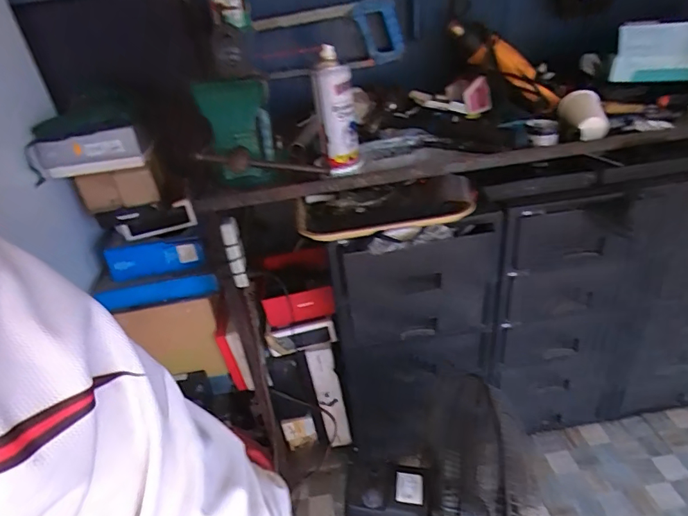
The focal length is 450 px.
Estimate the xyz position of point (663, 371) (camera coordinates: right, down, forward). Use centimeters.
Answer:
(85.6, 30.4, 119.8)

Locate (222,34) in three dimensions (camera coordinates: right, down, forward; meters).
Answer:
(-0.184, -0.338, 0.676)

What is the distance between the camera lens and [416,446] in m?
1.217

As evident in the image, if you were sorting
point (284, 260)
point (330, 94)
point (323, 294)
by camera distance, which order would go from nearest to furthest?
point (330, 94), point (323, 294), point (284, 260)

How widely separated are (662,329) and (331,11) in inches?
43.66

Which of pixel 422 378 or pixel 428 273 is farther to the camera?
pixel 422 378

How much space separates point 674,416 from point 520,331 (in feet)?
2.039

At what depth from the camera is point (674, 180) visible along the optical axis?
35.39 inches

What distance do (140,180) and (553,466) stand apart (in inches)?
49.02

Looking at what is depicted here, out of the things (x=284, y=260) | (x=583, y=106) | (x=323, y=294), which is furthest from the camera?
(x=284, y=260)

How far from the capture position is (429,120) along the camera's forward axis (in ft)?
2.983

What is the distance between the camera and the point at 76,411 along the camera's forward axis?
190 mm

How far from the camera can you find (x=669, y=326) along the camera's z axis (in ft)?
3.689

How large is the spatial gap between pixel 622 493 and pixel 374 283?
0.839 meters

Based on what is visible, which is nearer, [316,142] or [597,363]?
[316,142]

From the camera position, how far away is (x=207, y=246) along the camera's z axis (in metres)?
1.098

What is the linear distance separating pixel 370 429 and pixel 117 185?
0.893 meters

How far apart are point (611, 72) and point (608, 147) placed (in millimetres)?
215

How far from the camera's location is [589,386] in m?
1.185

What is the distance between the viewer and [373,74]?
1.036m

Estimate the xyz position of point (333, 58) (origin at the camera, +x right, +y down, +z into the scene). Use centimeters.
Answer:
(-1.7, -32.1, 72.0)

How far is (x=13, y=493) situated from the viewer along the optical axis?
6.83 inches

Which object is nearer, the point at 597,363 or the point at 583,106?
the point at 583,106
